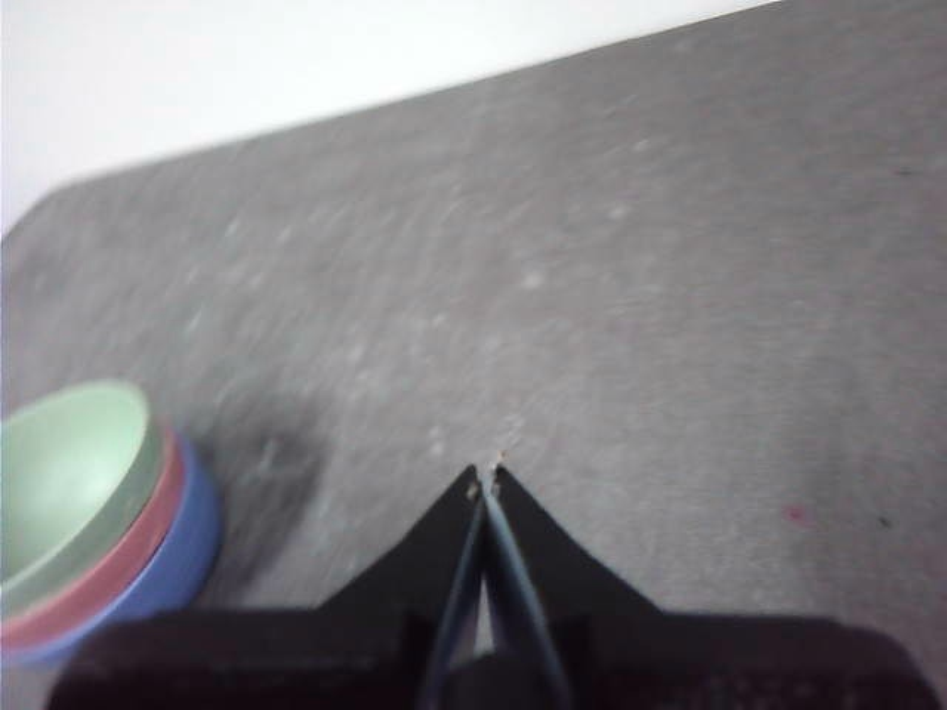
- If you cut the photo in half but wanted to keep the part of the blue bowl located at (172, 577), which half would you throw away, right or left?
- right
- From which side should air be blown at the round muted pinkish-red bowl located at (54, 614) to move it toward the photo's middle, right or left?
- left
- Which side of the blue bowl located at (172, 577) would you tap to send it toward the middle of the picture, right or left?
- left
